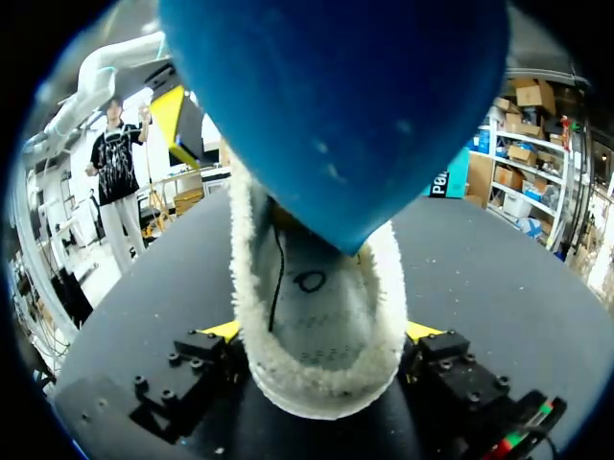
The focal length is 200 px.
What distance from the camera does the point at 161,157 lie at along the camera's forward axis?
7.651 feet

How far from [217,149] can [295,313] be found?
10.550 feet

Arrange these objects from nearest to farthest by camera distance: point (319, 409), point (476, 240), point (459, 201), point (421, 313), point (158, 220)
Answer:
point (319, 409) → point (421, 313) → point (476, 240) → point (459, 201) → point (158, 220)

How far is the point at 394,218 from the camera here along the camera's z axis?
0.950ft

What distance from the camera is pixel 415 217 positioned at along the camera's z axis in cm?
29.8

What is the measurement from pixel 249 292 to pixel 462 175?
0.560 meters

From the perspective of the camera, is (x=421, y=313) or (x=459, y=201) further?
(x=459, y=201)

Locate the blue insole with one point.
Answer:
(336, 106)

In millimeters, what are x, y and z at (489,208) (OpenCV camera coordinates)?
(1985, -436, 1711)

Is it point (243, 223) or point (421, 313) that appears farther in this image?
point (421, 313)

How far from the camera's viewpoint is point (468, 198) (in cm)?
150.1

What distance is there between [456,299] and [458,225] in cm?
19.2

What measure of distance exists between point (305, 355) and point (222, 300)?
84 millimetres

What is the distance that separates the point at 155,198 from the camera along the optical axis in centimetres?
207.7

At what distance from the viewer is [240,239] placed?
94 millimetres

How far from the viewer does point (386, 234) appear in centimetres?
9.6

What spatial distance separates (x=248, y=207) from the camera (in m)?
0.100

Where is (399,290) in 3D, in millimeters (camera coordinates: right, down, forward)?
(34, 19, 79)
